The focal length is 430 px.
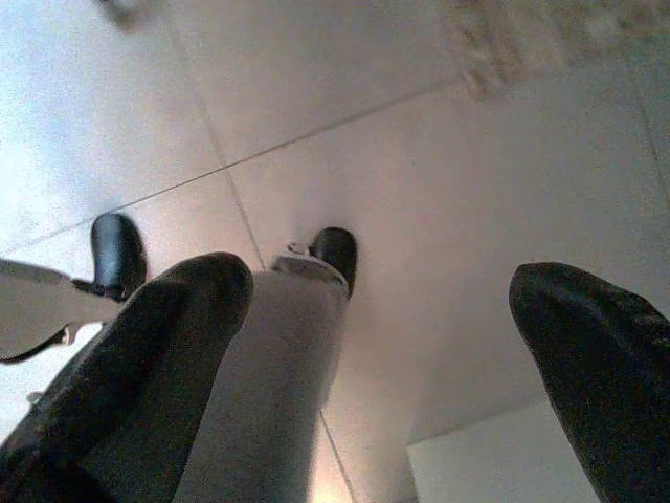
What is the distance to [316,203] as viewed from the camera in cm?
58.4

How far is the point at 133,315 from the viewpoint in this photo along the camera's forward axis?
0.069 meters

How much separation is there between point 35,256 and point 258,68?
1.369ft

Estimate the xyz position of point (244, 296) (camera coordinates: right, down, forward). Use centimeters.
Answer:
(-2.2, 1.2, 10.1)

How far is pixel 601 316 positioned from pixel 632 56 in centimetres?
65.3

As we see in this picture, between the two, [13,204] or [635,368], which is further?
[13,204]

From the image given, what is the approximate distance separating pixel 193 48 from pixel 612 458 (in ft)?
2.028

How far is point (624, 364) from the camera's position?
6.5cm

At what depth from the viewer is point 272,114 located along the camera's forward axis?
1.864ft

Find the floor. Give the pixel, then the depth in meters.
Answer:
(440, 211), 0.583 meters

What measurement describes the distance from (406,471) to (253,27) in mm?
665

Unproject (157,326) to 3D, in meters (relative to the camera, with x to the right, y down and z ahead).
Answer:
(-0.029, 0.013, 0.067)

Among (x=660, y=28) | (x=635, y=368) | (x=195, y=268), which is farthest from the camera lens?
(x=660, y=28)

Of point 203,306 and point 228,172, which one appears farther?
point 228,172

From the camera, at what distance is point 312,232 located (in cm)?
59.0

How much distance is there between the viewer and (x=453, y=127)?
56.8cm

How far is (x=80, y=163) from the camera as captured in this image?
583 mm

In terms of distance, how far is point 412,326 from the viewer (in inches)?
23.73
